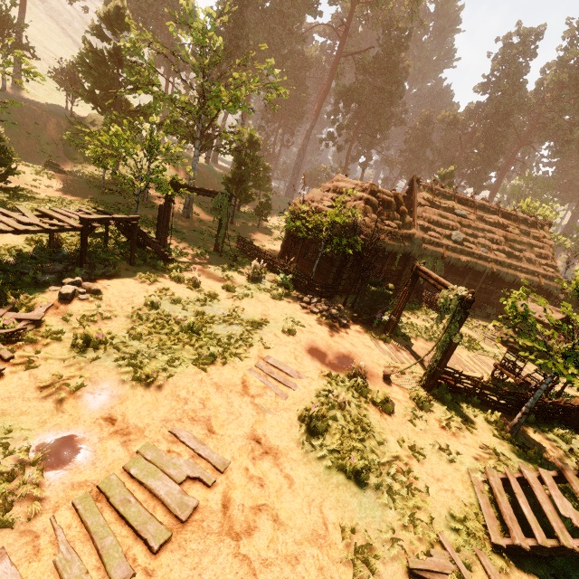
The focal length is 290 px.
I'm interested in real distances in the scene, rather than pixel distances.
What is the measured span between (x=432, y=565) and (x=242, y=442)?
391 centimetres

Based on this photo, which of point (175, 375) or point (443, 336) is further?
point (443, 336)

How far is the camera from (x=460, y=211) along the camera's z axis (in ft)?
71.8

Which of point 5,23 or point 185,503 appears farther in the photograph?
point 5,23

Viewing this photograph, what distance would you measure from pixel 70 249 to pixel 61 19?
114432 millimetres

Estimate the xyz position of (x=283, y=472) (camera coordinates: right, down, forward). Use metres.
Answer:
(-0.12, 3.72, 5.88)

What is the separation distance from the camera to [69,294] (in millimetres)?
8328

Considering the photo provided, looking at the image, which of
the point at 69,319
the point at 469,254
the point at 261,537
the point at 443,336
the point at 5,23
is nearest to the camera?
the point at 261,537

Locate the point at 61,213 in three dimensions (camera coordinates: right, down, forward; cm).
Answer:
(-776, -257, 984)

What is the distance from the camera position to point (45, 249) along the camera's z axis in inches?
409

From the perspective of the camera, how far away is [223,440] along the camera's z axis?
6066 millimetres

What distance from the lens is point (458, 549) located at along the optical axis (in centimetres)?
536

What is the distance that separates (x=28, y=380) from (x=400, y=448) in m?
8.66

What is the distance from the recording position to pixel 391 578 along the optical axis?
4.76 metres

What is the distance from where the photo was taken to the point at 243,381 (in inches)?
310

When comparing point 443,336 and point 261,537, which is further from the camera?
point 443,336

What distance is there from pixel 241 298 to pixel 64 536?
903cm

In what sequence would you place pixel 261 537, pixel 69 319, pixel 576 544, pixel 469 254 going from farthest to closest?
1. pixel 469 254
2. pixel 69 319
3. pixel 576 544
4. pixel 261 537

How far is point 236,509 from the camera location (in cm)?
505

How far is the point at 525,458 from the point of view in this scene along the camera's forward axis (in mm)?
8250

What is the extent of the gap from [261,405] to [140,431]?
2679 mm

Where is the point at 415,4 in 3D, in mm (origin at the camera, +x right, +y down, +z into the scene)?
(17438, -39438, 40000)

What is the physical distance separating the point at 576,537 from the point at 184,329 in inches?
418
